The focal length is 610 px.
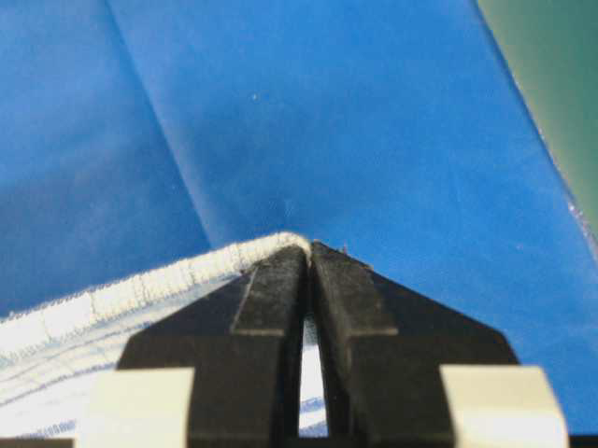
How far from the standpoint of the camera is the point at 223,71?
30.2 cm

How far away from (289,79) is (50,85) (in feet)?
0.378

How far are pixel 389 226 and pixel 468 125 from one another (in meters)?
0.069

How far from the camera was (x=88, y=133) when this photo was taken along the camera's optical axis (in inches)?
11.33

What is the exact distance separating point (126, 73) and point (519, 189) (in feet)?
0.665

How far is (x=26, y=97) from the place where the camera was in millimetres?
289

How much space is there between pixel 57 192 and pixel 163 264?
0.060 m

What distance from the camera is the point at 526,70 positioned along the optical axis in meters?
0.319

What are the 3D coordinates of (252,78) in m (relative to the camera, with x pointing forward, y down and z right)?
(0.303, -0.077, -0.021)

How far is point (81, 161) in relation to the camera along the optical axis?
284mm

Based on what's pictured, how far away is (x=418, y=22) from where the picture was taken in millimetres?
320

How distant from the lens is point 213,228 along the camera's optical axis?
28.3cm

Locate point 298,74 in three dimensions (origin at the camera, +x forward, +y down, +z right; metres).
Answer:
(0.306, -0.080, 0.002)

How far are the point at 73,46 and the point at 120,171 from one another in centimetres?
6.9

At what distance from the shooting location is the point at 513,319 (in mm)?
288

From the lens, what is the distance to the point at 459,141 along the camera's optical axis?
30.7cm

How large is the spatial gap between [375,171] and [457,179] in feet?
0.137

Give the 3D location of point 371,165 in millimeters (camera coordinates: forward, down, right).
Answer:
(299, -33, 37)
